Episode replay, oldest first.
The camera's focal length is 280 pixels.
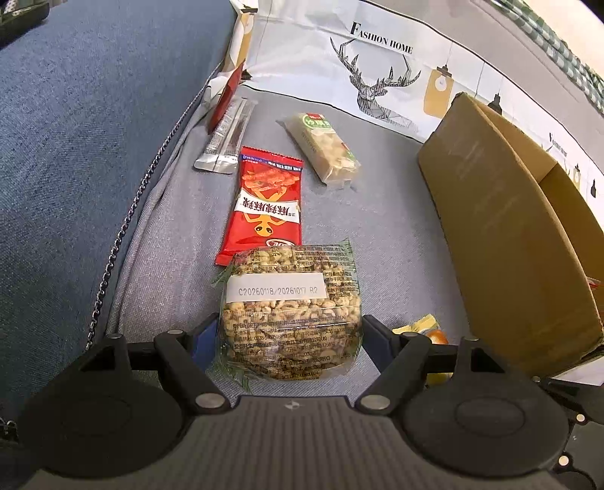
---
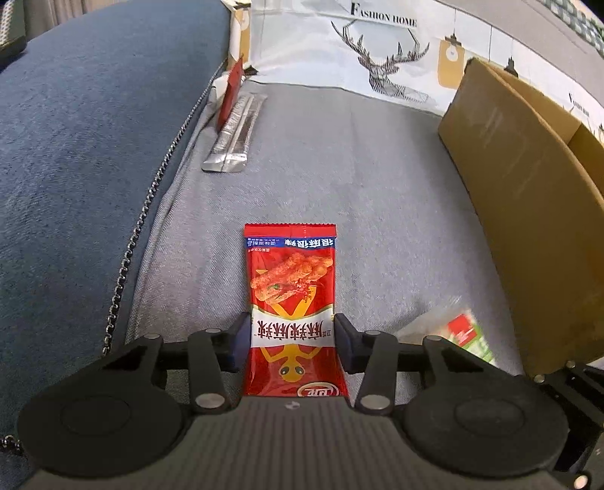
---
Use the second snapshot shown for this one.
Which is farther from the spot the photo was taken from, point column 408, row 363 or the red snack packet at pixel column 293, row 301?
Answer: the red snack packet at pixel column 293, row 301
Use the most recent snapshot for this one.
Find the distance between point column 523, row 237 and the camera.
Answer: 18.1 cm
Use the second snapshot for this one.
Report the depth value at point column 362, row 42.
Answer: 39.9 cm
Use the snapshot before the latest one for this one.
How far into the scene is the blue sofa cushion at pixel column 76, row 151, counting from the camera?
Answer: 8.6 cm
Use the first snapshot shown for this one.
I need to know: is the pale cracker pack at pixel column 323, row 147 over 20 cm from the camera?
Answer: yes
